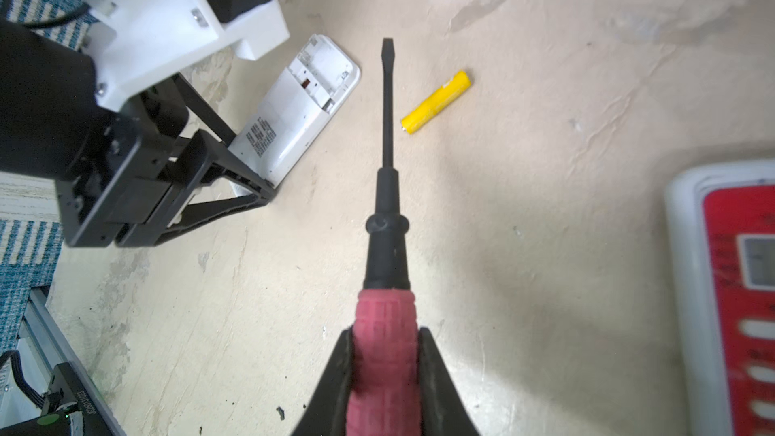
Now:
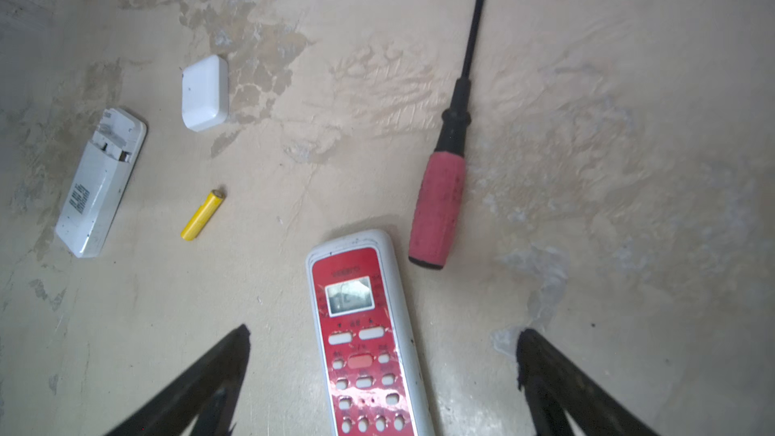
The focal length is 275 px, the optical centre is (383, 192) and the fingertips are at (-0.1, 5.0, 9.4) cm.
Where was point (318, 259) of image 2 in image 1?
[722, 187]
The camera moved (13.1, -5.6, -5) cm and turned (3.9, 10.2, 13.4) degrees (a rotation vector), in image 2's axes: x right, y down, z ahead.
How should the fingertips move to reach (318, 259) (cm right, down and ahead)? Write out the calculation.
In image 1: (722, 187)
Lens distortion: small
Without the rotation = (722, 187) rotated by (-3.9, -10.2, -13.4) degrees = (612, 145)
Disparity in x = 612 - 318 = 294 px
Pixels from centre = 612 - 383 = 229 px
Depth = (focal length * move right - pixels from centre * move ahead) / disparity = (275 * 13.1 - 229 * (-5)) / 294 = (3602.5 - (-1145)) / 294 = 4747.5 / 294 = 16.1 cm
Right of the camera ≈ -3.8 cm
Down from the camera ≈ 3.7 cm
Offset = (right, down, depth) - fingertips = (-3.8, 3.7, 16.1) - (-0.1, 5.0, 9.4) = (-3.7, -1.3, 6.7) cm
Between the fingers? no
